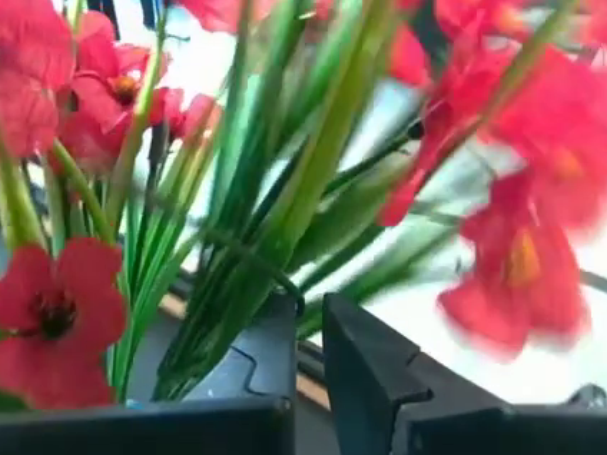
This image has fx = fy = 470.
Prompt: Is point column 360, row 392 nearer than 2 inches to the camera or not? Format: JSON
Response: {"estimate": false}

Prompt: Point column 274, row 368 and point column 99, row 437: which is further from the camera? Format: JSON
Response: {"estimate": "point column 274, row 368"}

Prompt: I want to know how far point column 329, row 358 is from the camera. Measure in inches. Format: JSON
Response: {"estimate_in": 3.6}

